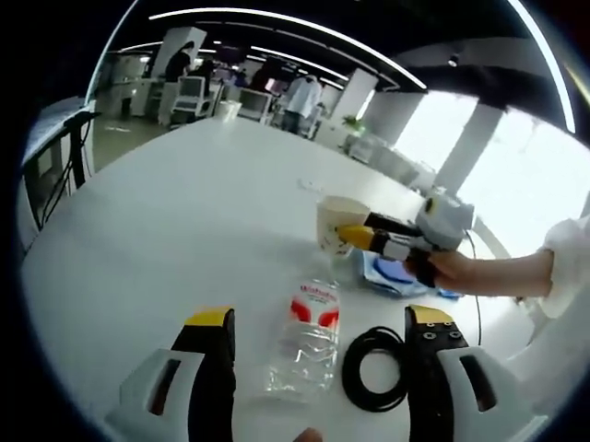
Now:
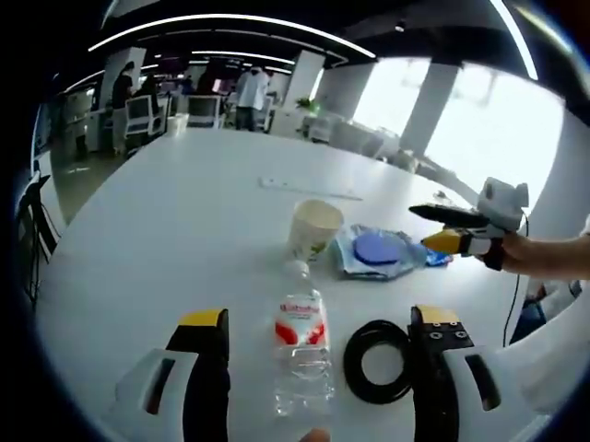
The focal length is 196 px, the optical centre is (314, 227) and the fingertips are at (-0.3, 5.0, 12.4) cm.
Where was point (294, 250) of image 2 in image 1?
[321, 244]
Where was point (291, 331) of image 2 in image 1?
[306, 311]
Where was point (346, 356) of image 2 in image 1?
[345, 361]
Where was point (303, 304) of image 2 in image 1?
[323, 289]
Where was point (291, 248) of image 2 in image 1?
[319, 242]
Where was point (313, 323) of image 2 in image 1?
[329, 308]
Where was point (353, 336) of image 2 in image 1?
[355, 341]
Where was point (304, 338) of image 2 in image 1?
[317, 319]
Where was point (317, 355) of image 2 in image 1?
[324, 342]
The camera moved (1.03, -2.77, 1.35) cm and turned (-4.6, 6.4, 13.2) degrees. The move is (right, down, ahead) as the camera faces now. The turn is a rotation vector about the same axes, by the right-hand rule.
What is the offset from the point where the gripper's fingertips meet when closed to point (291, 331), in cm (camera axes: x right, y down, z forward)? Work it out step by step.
Match in image 1: (306, 311)
Lens distortion: too large to triangulate
Estimated depth: about 14.8 cm
Right of the camera: about -1.9 cm
Down from the camera: about 8.8 cm
From the fingertips = (right, down, depth) - fingertips = (-1.9, 8.8, 14.8) - (-0.3, 5.0, 12.4) = (-1.6, 3.8, 2.4) cm
If I closed now, would that point be between the fingertips? no
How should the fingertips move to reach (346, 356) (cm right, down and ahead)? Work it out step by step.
Match in image 1: (345, 361)
Lens distortion: too large to triangulate
Estimated depth: about 18.2 cm
Right of the camera: about 3.6 cm
Down from the camera: about 14.5 cm
From the fingertips = (right, down, depth) - fingertips = (3.6, 14.5, 18.2) - (-0.3, 5.0, 12.4) = (3.9, 9.5, 5.8) cm
If I closed now, would that point be between the fingertips? no
